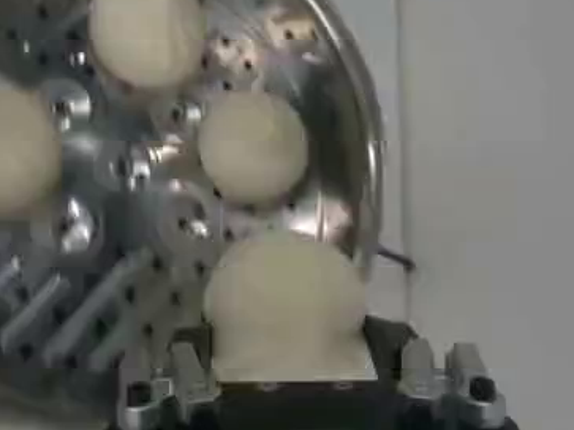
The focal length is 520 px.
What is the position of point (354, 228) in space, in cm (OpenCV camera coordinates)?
(4.0, 0.8, 30.9)

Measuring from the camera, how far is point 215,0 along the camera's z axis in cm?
35.3

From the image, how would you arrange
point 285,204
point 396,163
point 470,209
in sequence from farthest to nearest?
point 396,163 > point 470,209 > point 285,204

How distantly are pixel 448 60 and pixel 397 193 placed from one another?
0.505 ft

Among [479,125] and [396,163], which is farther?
[396,163]

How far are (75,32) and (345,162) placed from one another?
0.192 m

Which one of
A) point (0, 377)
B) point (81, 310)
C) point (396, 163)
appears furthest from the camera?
point (396, 163)

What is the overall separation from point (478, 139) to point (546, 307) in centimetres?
17.7

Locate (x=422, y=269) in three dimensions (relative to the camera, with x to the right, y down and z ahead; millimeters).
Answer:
(146, 59, 562)

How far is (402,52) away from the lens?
636 millimetres

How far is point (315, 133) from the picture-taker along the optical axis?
347 millimetres

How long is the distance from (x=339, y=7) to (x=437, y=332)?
38.5cm

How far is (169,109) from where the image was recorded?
33.9cm

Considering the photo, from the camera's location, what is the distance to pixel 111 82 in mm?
327

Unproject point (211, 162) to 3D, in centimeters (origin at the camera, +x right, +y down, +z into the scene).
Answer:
(-4.8, -3.3, 32.4)

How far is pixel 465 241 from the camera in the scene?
1.667 ft

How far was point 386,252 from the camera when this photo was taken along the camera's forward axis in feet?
1.838

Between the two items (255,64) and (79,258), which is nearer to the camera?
(79,258)

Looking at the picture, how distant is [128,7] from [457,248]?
374mm

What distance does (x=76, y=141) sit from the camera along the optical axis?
311 mm

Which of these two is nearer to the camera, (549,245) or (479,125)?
(549,245)

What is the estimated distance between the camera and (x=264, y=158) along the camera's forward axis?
31.7 centimetres

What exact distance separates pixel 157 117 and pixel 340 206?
0.132m
